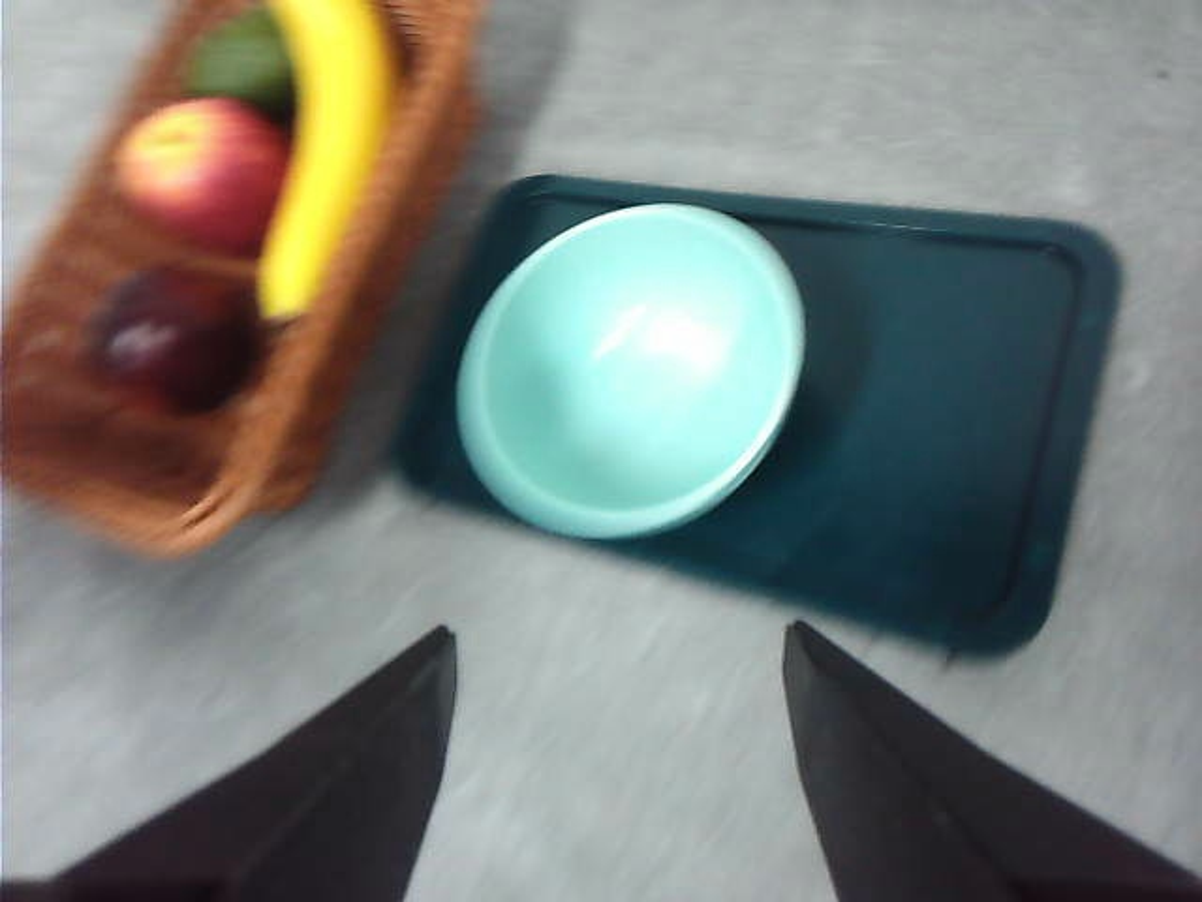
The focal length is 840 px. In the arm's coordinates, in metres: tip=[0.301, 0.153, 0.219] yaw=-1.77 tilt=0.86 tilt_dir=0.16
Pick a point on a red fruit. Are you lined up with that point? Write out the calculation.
Red fruit: pixel (203, 171)
Spot straight below the gripper: (830, 754)
Error right in the image ≈ -0.244 m
Error up in the image ≈ 0.249 m
Image right, in the arm's axes = (cos(yaw), sin(yaw)) = (cos(-1.77), sin(-1.77)) = (-0.198, -0.980)
Image up, in the arm's axes = (-sin(yaw), cos(yaw)) = (0.980, -0.198)
Move = error right · image right + error up · image up = -0.244 · (-0.198, -0.980) + 0.249 · (0.980, -0.198) = (0.292, 0.190) m
Goal = tip + move = (0.301, 0.153) + (0.292, 0.190) = (0.593, 0.343) m
Distance to move = √(0.292² + 0.190²) = 0.348 m
Lined up (within 0.02 m)? 0.348 ≥ 0.02, so no
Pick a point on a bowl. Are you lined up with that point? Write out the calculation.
Bowl: pixel (631, 365)
Spot straight below the gripper: (830, 754)
Error right in the image ≈ -0.064 m
Error up in the image ≈ 0.152 m
Image right, in the arm's axes = (cos(yaw), sin(yaw)) = (cos(-1.77), sin(-1.77)) = (-0.198, -0.980)
Image up, in the arm's axes = (-sin(yaw), cos(yaw)) = (0.980, -0.198)
Move = error right · image right + error up · image up = -0.064 · (-0.198, -0.980) + 0.152 · (0.980, -0.198) = (0.162, 0.033) m
Goal = tip + move = (0.301, 0.153) + (0.162, 0.033) = (0.463, 0.186) m
Distance to move = √(0.162² + 0.033²) = 0.165 m
Lined up (within 0.02 m)? 0.165 ≥ 0.02, so no
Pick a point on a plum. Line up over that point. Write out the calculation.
Plum: pixel (171, 339)
Spot straight below the gripper: (830, 754)
Error right in the image ≈ -0.257 m
Error up in the image ≈ 0.172 m
Image right, in the arm's axes = (cos(yaw), sin(yaw)) = (cos(-1.77), sin(-1.77)) = (-0.198, -0.980)
Image up, in the arm's axes = (-sin(yaw), cos(yaw)) = (0.980, -0.198)
Move = error right · image right + error up · image up = -0.257 · (-0.198, -0.980) + 0.172 · (0.980, -0.198) = (0.219, 0.218) m
Goal = tip + move = (0.301, 0.153) + (0.219, 0.218) = (0.520, 0.371) m
Distance to move = √(0.219² + 0.218²) = 0.309 m
Lined up to begin with (within 0.02 m)? 0.309 ≥ 0.02, so no
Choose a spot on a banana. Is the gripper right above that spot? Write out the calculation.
Banana: pixel (323, 149)
Spot straight below the gripper: (830, 754)
Error right in the image ≈ -0.188 m
Error up in the image ≈ 0.254 m
Image right, in the arm's axes = (cos(yaw), sin(yaw)) = (cos(-1.77), sin(-1.77)) = (-0.198, -0.980)
Image up, in the arm's axes = (-sin(yaw), cos(yaw)) = (0.980, -0.198)
Move = error right · image right + error up · image up = -0.188 · (-0.198, -0.980) + 0.254 · (0.980, -0.198) = (0.286, 0.134) m
Goal = tip + move = (0.301, 0.153) + (0.286, 0.134) = (0.587, 0.287) m
Distance to move = √(0.286² + 0.134²) = 0.316 m
Lined up (within 0.02 m)? 0.316 ≥ 0.02, so no
